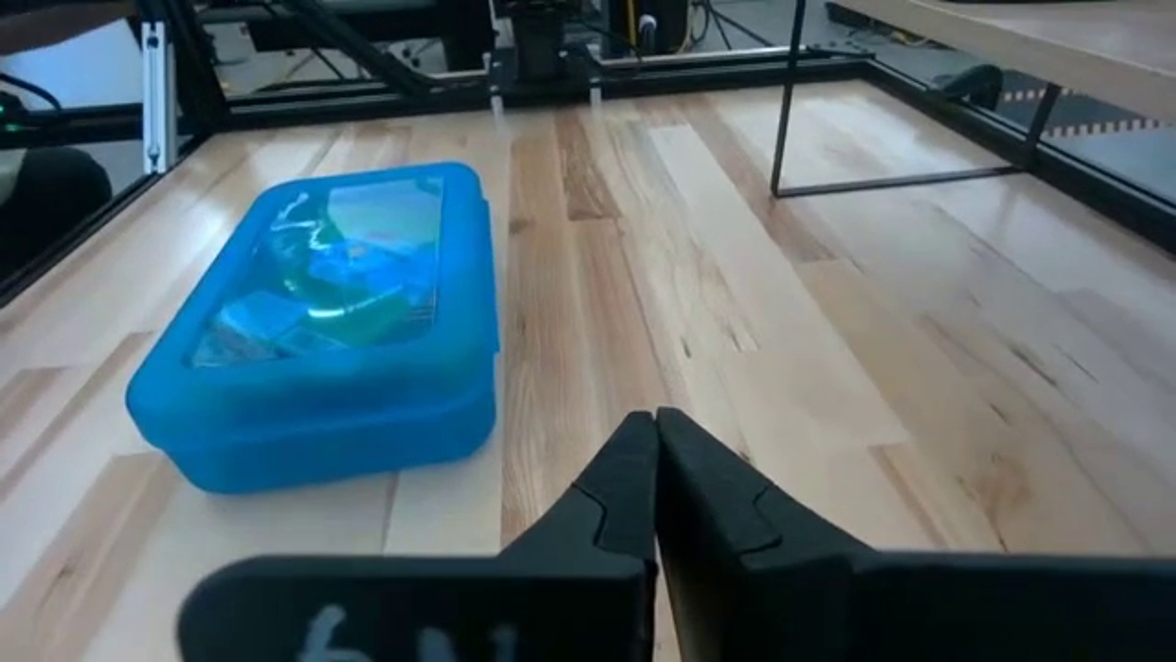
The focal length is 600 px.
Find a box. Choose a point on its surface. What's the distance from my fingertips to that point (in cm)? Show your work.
Where the fingertips would meet: pixel (653, 435), depth ≈ 10.9 cm
Box: pixel (313, 379), depth ≈ 21.7 cm
Forward = object depth − fingertip depth = 21.7 − 10.9 = 10.8 cm
Right of the fingertips ≈ -11.4 cm
Down from the fingertips ≈ -0.2 cm
Straight-line distance = √(forward² + right² + down²) = √(10.8² + (-11.4)² + (-0.2)²) = 15.7 cm
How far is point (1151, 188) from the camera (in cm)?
39.5
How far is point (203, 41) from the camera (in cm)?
61.6
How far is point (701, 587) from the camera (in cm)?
7.2
